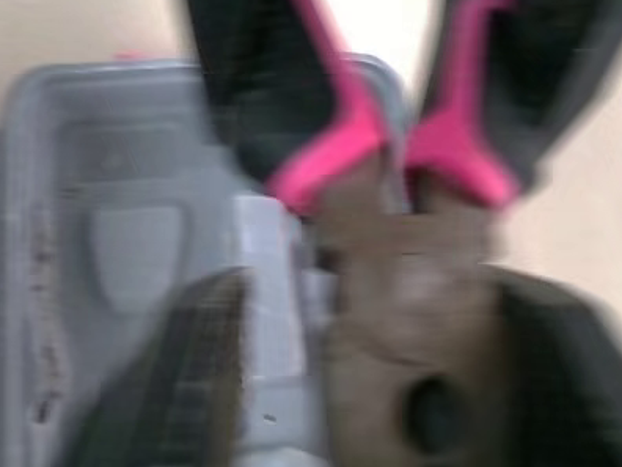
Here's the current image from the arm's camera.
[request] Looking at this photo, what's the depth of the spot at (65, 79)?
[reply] approx. 6.6 inches
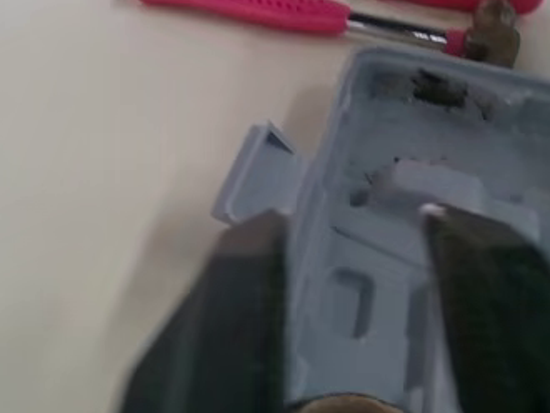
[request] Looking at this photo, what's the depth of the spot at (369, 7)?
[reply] approx. 12.6 inches
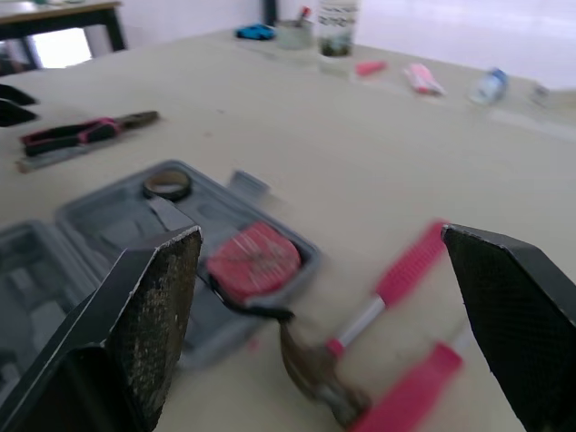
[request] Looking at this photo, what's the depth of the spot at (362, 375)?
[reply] approx. 7.8 inches
